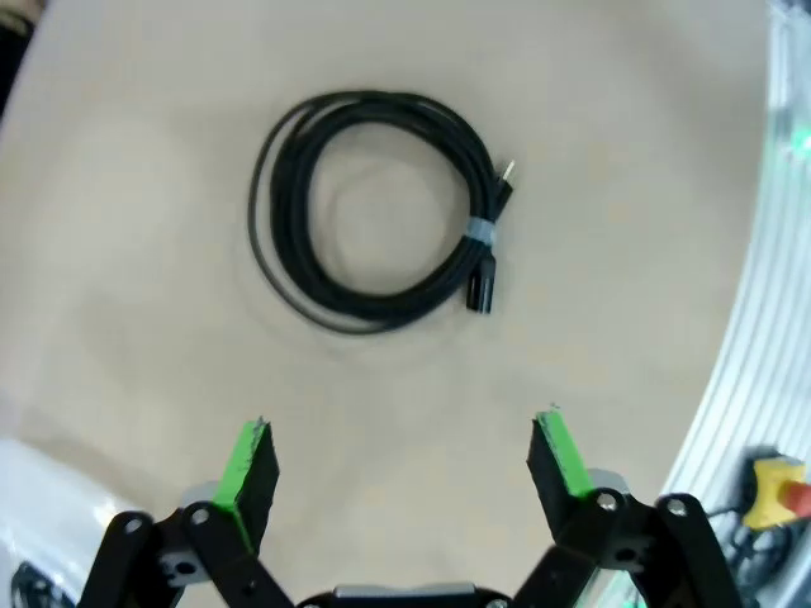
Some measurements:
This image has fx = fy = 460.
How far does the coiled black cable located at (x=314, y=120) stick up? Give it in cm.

about 2.2 centimetres

